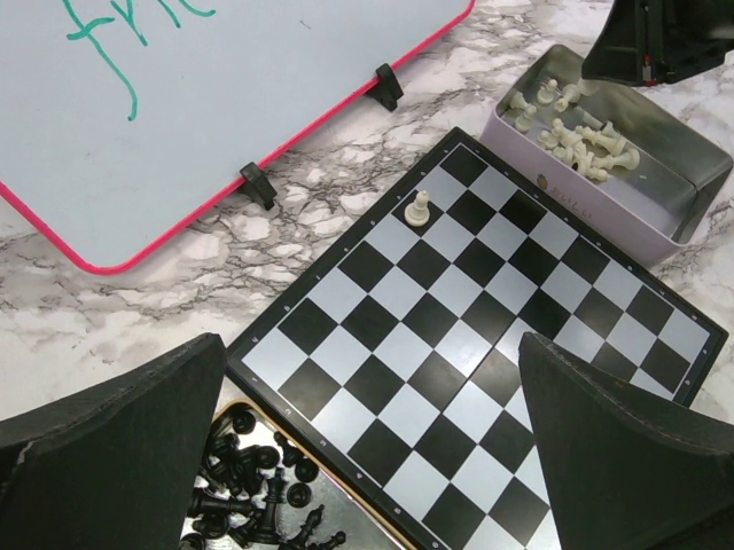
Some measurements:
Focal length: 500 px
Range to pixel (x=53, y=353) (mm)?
Looks like 357 mm.
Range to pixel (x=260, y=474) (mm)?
Looks like 328 mm.
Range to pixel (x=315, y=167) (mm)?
Looks like 428 mm.
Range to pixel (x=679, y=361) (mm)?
Looks like 368 mm.
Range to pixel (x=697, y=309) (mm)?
Looks like 387 mm.
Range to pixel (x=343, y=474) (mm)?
Looks like 325 mm.
